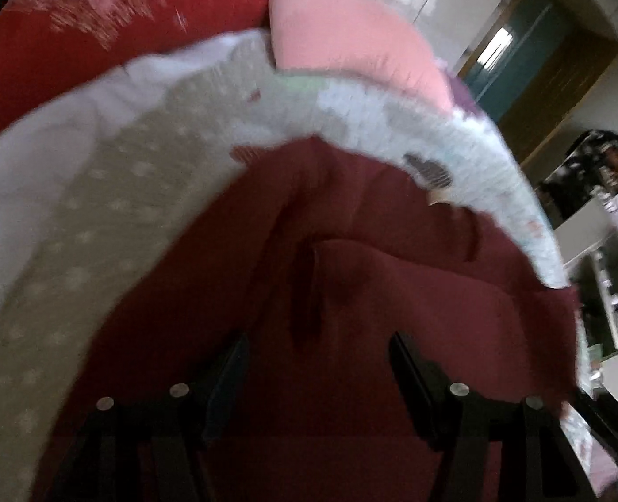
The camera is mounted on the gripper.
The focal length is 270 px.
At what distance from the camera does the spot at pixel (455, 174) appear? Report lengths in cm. 33.6 cm
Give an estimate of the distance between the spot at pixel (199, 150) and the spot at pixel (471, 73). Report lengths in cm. 308.5 cm
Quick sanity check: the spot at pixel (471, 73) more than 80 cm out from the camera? yes
